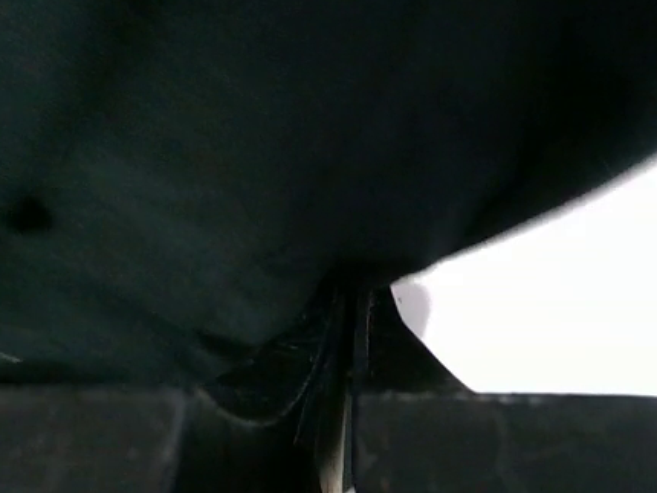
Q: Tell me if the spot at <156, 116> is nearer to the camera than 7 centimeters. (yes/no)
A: no
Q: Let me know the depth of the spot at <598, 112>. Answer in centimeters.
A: 12.6 centimeters from the camera.
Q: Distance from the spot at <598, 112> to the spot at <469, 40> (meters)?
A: 0.034 meters
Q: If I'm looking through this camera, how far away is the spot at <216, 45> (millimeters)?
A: Roughly 119 millimeters.
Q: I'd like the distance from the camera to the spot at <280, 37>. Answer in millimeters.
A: Depth: 117 millimeters.
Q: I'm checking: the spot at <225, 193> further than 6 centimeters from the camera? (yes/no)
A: yes
